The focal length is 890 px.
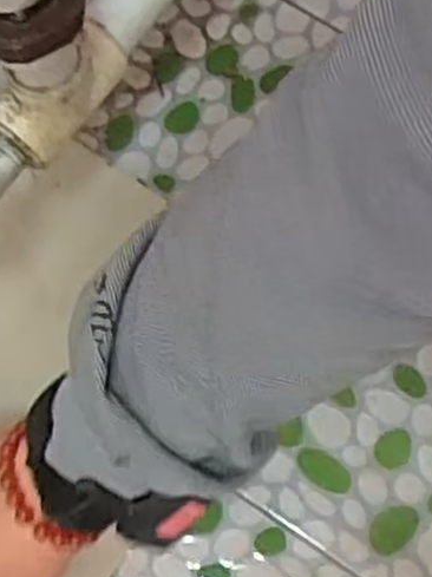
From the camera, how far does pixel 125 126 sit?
0.606 meters

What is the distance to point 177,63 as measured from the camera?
0.618 m

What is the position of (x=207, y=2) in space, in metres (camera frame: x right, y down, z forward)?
(-0.006, -0.203, 0.632)

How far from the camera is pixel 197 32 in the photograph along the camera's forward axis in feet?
2.046

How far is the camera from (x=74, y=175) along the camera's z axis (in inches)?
23.02

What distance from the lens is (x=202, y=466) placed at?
13.35 inches

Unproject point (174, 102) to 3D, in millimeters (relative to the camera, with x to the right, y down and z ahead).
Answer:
(-29, -128, 610)

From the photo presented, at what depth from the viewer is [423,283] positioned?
0.245m

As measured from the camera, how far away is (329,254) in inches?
9.76

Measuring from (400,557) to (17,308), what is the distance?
0.281 m

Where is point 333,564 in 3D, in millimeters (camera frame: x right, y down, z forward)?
(69, 163, 532)

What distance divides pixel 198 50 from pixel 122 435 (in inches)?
14.46

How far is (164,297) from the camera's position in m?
0.302

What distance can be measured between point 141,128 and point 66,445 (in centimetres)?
30.8

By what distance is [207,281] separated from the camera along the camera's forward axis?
0.282 meters
